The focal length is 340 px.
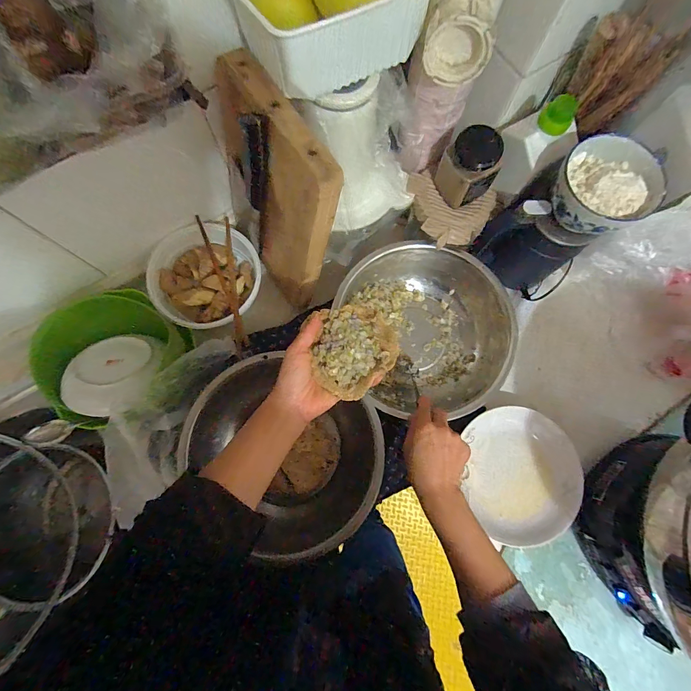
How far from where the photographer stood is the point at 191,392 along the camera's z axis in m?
0.462

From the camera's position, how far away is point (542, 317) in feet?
1.927

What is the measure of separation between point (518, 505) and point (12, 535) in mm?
869

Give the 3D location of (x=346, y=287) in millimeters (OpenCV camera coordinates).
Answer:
(1, -89, 515)

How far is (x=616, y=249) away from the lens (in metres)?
0.487

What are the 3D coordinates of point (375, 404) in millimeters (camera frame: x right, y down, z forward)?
(42, 83, 471)

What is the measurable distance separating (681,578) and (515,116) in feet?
1.897

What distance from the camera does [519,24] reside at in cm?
37.3

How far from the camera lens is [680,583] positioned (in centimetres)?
33.8

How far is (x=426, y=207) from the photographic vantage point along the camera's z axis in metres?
0.489

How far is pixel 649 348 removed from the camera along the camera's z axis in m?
0.569

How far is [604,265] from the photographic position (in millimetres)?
502

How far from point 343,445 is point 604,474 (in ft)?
1.275

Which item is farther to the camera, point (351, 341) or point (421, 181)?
point (421, 181)

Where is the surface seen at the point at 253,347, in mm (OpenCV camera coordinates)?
(-144, 3, 526)

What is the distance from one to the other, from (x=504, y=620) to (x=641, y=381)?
0.486 meters

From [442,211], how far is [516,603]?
1.536 feet

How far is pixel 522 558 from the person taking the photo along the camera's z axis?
502 millimetres

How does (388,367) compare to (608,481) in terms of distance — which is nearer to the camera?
(388,367)

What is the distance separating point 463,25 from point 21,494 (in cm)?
93.4
